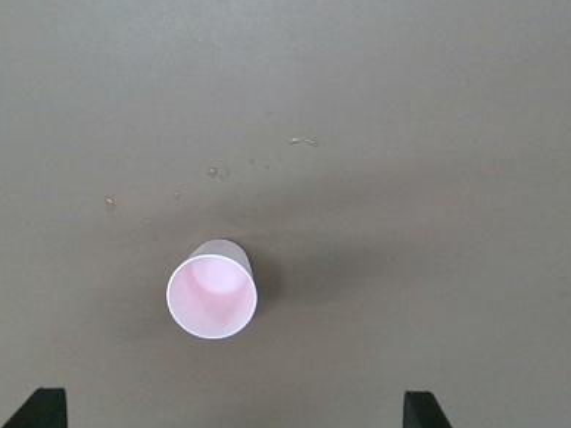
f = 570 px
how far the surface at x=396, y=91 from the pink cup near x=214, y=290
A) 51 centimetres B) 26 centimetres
B) 26 centimetres
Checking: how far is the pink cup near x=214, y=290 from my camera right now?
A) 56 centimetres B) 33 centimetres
A) 56 centimetres
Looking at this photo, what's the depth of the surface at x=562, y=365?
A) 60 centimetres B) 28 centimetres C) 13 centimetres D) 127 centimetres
A) 60 centimetres
